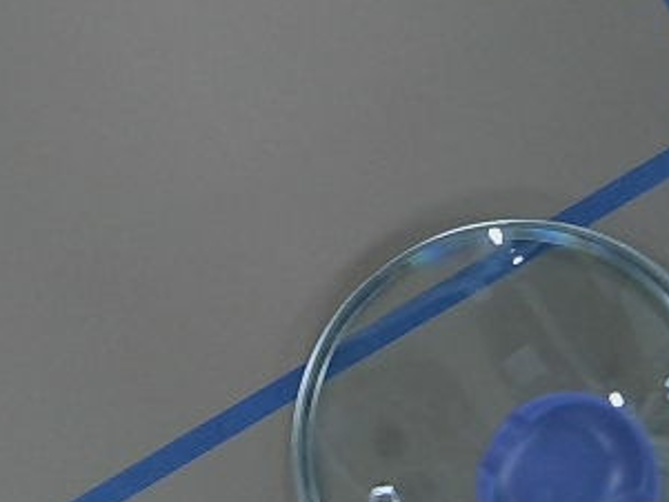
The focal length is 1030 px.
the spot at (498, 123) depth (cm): 40.4
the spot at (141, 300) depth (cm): 38.9
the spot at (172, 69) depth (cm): 38.5
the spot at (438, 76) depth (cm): 40.0
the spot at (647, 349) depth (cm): 41.8
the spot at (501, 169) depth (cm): 40.6
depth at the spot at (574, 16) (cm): 40.6
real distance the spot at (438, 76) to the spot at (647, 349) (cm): 13.3
